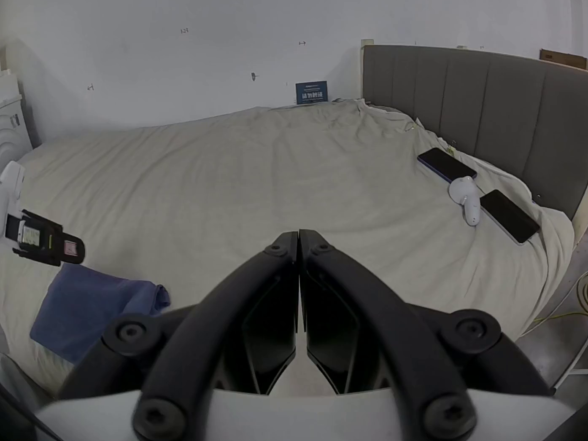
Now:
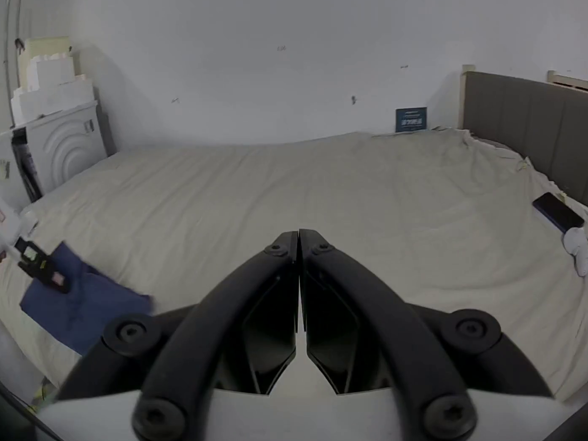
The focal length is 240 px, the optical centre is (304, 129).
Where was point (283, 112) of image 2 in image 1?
[188, 92]
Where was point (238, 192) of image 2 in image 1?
[137, 164]
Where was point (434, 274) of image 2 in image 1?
[294, 219]
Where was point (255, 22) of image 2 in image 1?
[162, 7]
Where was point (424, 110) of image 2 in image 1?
[324, 83]
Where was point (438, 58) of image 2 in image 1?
[337, 34]
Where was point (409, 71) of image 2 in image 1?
[308, 47]
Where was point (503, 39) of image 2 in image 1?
[407, 16]
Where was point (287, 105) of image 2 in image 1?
[190, 85]
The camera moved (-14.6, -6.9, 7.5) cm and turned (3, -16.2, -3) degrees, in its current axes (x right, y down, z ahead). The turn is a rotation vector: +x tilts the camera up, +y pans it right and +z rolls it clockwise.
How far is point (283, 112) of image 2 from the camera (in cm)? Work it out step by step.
Match in image 1: (188, 92)
Lens distortion: too large to triangulate
Depth ~ 121.4 cm
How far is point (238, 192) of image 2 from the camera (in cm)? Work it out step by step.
Match in image 1: (137, 164)
Lens distortion: too large to triangulate
Depth ~ 71.3 cm
